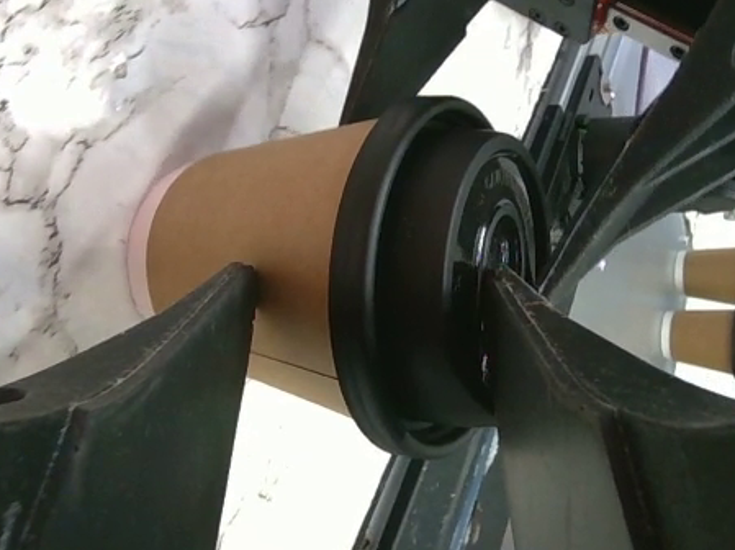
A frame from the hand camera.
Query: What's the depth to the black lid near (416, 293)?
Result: 12.7 centimetres
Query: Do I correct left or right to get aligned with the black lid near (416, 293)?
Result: right
